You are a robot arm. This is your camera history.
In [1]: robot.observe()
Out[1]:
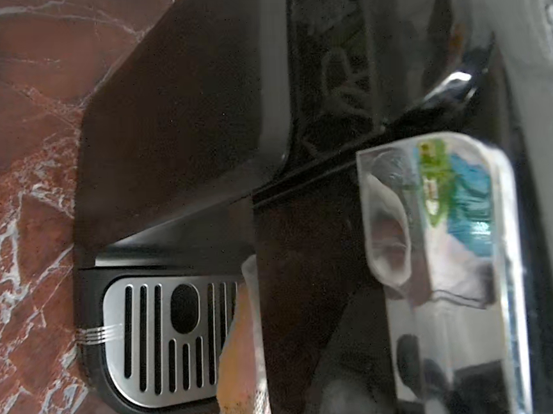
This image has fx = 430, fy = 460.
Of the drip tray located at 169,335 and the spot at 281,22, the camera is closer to the spot at 281,22.
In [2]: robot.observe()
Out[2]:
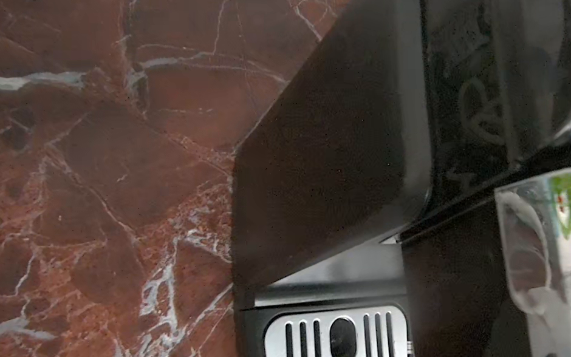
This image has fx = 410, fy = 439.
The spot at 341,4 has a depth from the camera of 37 cm.
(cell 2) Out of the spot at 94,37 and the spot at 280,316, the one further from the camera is the spot at 94,37.
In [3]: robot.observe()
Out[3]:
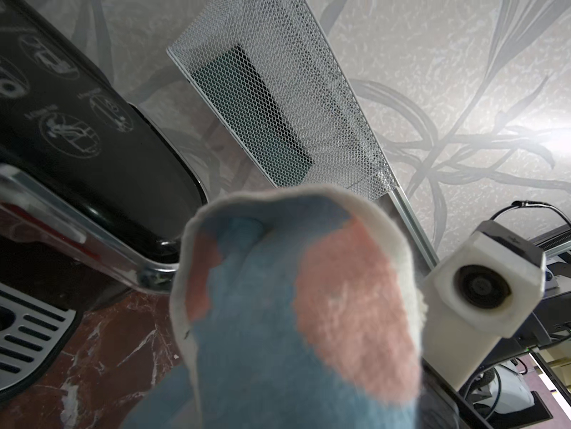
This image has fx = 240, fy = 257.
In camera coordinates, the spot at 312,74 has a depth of 40 cm.
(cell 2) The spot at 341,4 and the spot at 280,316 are 25 cm apart.
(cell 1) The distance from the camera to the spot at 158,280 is 25 cm.
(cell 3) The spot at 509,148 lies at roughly 45 cm from the camera.
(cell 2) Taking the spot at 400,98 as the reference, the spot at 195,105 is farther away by 17 cm.
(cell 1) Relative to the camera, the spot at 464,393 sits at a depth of 9 cm.
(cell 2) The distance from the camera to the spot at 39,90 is 27 cm.
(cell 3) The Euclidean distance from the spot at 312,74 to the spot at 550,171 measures 55 cm.
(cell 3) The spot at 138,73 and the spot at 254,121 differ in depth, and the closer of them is the spot at 254,121.
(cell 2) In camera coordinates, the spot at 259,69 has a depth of 33 cm.
